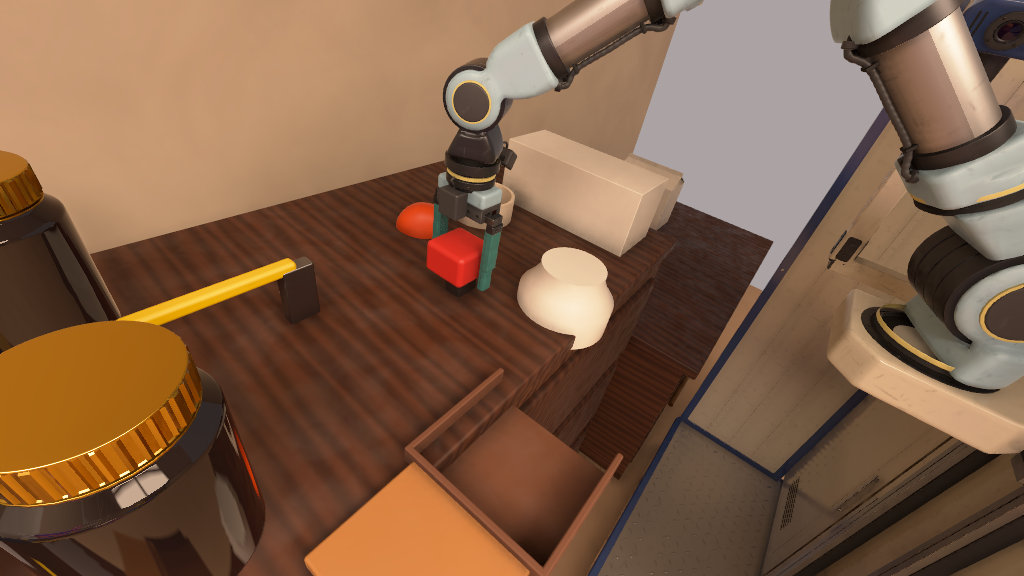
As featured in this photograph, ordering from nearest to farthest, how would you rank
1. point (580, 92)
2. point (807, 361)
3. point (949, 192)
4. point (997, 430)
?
point (949, 192) → point (997, 430) → point (807, 361) → point (580, 92)

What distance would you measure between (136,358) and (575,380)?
612 millimetres

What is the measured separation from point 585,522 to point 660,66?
226.7cm

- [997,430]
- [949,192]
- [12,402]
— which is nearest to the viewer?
[12,402]

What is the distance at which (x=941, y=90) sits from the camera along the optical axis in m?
0.368

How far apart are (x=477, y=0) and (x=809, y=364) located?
1.308 metres

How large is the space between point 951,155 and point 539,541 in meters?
0.525

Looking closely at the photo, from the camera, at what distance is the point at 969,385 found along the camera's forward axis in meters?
0.459

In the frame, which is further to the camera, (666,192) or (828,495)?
(666,192)

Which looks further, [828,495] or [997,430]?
[828,495]

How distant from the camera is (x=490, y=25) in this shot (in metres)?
1.210

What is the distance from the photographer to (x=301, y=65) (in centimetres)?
86.1

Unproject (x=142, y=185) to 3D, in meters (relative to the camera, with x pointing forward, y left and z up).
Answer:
(0.749, 0.654, 0.181)

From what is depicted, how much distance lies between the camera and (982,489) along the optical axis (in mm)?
562

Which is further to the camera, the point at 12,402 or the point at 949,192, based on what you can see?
the point at 949,192

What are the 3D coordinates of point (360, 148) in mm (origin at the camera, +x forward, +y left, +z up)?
(1066, 381, 351)

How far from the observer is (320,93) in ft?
3.016

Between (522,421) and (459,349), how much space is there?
12.2 cm

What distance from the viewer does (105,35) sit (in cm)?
62.7

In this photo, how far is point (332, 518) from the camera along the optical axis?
1.214 feet

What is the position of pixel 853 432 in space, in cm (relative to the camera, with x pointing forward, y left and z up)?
(101.3, -81.7, -34.6)

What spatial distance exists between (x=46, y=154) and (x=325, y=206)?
1.272 feet

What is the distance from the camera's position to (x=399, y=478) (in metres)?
0.395
